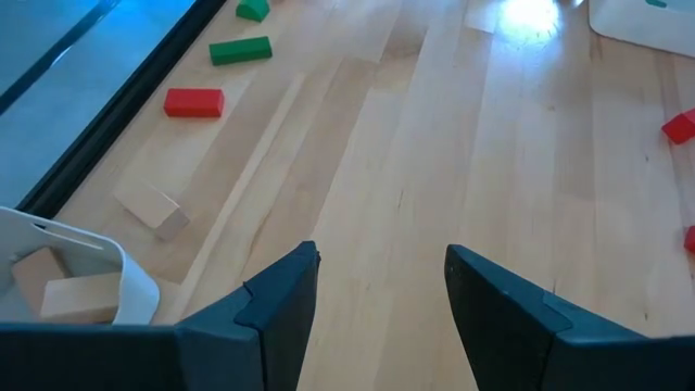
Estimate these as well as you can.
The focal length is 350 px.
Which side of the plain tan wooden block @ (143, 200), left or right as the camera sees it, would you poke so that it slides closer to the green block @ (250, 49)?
left
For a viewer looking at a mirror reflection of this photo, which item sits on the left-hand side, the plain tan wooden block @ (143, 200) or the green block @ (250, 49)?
the green block
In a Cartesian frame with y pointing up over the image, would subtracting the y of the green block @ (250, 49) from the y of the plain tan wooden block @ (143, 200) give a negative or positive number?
negative
